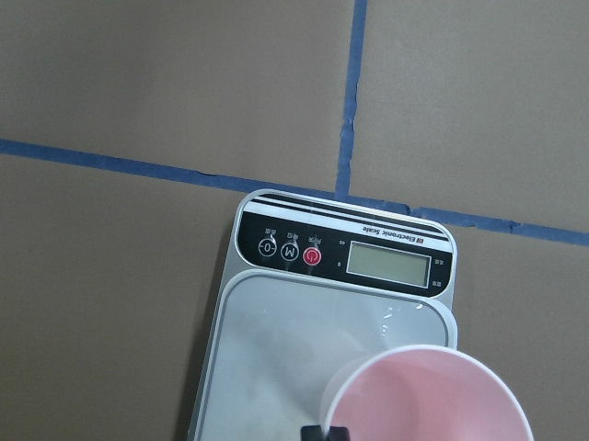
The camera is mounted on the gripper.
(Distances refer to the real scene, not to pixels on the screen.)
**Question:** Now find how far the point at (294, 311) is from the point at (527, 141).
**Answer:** I get 22.3 cm.

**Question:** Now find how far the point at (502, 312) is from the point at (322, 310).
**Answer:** I get 13.7 cm.

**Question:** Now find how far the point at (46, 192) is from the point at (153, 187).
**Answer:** I get 6.9 cm.

